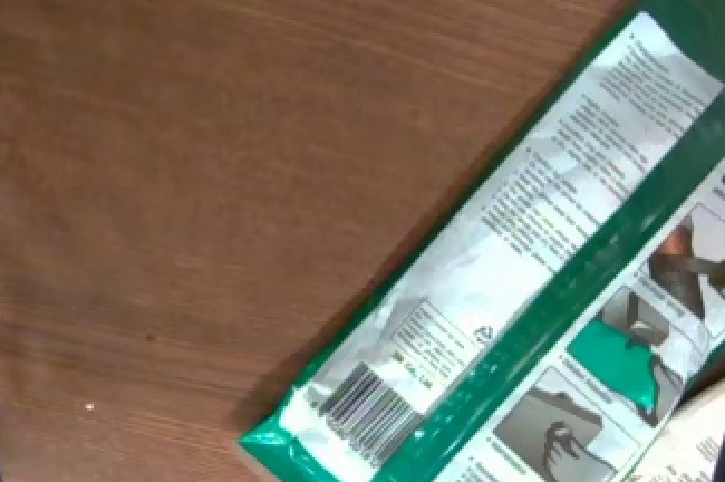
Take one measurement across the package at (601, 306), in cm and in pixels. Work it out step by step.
Physical size ≈ 12.5 cm
Opposite edges: (473, 188), (684, 383)
Size in the image = √((684 - 473)² + (383 - 188)²) = 287 px
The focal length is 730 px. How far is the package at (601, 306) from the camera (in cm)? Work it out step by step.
Distance = focal length × physical size / size in the image = 730 × 12.5 / 287 = 31.8 cm
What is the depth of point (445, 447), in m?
0.32
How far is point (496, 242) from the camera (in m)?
0.32
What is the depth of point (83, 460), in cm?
32.6
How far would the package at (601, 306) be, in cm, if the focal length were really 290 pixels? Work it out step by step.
Distance = focal length × physical size / size in the image = 290 × 12.5 / 287 = 12.6 cm
